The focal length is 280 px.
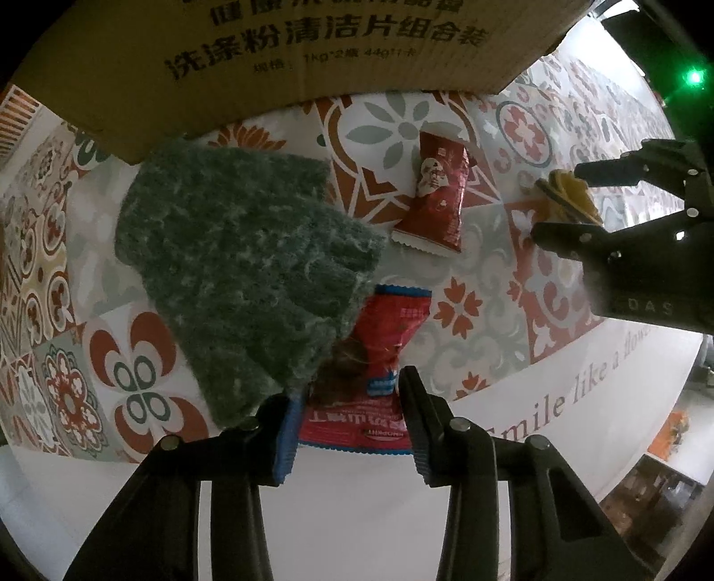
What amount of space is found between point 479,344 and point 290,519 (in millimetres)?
162

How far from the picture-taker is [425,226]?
0.387 feet

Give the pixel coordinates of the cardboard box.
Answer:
[284,49]

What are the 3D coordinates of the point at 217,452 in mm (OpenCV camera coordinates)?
(-40, 43, 64)

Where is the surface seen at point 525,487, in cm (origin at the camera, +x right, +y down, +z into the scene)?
(4.7, 5.0, 5.1)

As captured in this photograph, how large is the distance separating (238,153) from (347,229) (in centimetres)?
6.2

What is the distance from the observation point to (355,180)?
12.5 centimetres

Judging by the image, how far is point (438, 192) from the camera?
0.11 m

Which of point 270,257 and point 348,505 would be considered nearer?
point 270,257

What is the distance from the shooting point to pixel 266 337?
0.07 m

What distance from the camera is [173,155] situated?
0.303ft

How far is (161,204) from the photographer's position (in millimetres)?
91

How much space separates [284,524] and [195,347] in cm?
14.7

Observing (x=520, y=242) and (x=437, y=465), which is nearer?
(x=437, y=465)

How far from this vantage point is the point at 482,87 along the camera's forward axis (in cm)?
11.6

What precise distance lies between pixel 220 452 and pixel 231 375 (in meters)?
0.03

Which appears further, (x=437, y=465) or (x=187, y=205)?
(x=187, y=205)

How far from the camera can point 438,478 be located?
0.06 metres
